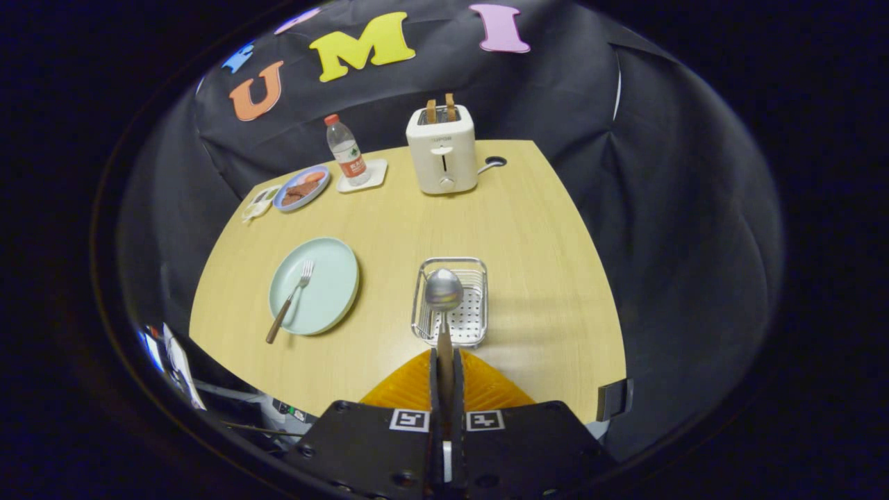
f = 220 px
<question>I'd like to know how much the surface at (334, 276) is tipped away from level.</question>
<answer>~3°</answer>
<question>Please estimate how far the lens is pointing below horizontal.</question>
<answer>~55°</answer>
